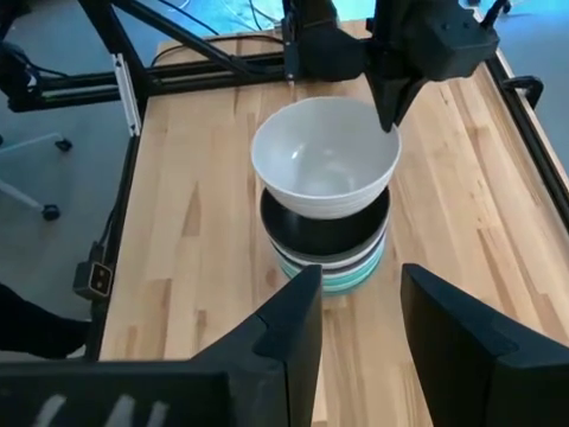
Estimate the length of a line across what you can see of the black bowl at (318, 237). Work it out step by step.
Real span ~ 13.5 cm
Edge pixels: (263, 222), (383, 221)
Span in pixels = sqrt((383 - 263)**2 + (222 - 221)**2) = 120 px
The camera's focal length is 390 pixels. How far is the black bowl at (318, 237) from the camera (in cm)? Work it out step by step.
Distance = focal length * real span / span in pixels = 390 * 13.5 / 120 = 43.9 cm
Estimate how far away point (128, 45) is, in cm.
73.5
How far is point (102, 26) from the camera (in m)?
0.687
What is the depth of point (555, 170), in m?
0.664
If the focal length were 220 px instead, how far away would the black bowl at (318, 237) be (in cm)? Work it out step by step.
Distance = focal length * real span / span in pixels = 220 * 13.5 / 120 = 24.8 cm
